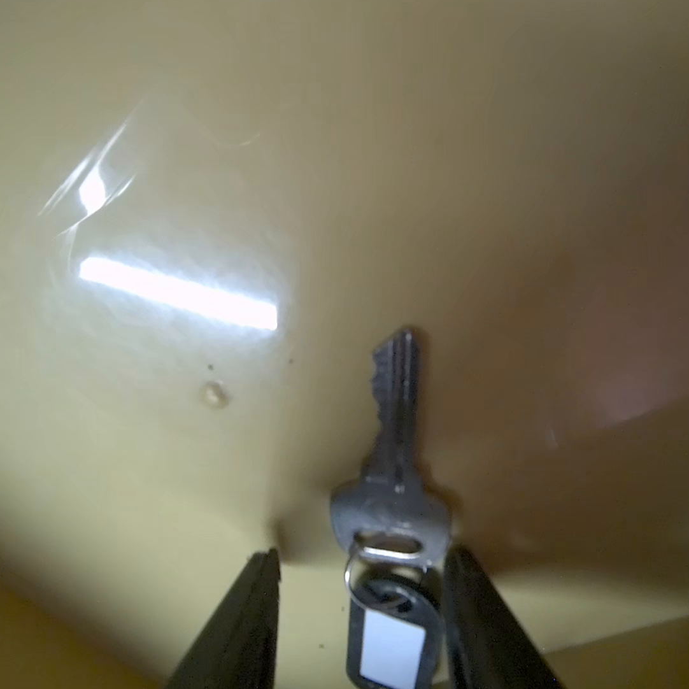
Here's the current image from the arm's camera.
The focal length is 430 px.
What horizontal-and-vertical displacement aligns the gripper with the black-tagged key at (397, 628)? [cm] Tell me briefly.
You'd go 0.9 centimeters to the right and 1.0 centimeters down.
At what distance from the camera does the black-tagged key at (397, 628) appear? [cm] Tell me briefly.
About 9.6 centimeters from the camera.
